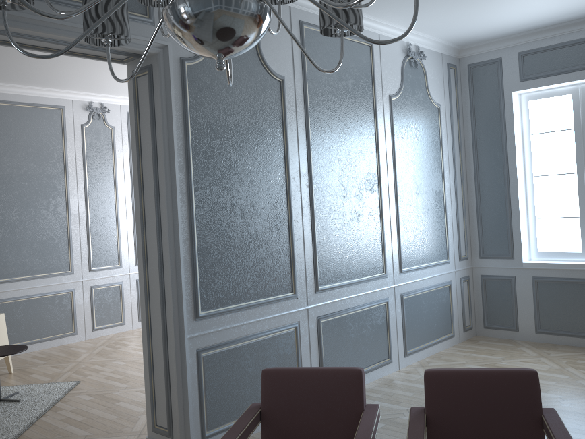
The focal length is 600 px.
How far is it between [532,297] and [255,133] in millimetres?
3128

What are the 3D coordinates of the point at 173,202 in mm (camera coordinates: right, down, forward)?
(-638, -91, 3229)

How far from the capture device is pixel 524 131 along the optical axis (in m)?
5.42

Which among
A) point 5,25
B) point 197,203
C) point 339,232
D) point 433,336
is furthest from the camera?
point 433,336

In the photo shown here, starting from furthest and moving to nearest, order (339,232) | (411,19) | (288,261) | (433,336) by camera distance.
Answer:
(433,336) > (411,19) > (339,232) > (288,261)

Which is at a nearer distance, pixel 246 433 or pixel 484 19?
pixel 246 433

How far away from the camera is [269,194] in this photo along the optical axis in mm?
3740

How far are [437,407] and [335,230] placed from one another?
1.94 meters

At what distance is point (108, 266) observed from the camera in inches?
273

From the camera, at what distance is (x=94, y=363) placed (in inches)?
221

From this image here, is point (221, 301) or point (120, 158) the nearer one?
point (221, 301)

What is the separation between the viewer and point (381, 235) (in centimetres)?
461

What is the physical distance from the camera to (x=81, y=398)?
4535 millimetres

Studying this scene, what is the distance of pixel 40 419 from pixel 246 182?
2.19 meters

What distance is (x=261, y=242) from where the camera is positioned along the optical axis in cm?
368

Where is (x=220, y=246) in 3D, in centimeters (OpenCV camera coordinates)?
(-41, 15, 344)

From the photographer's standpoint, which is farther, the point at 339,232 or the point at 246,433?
the point at 339,232

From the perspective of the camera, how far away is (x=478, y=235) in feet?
18.4

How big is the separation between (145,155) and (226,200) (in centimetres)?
52

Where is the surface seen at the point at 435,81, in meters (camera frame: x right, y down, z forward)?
(1.28, -1.24, 5.30)

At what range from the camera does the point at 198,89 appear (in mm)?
3360

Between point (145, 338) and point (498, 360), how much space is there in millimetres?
2884

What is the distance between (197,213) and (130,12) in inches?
43.4
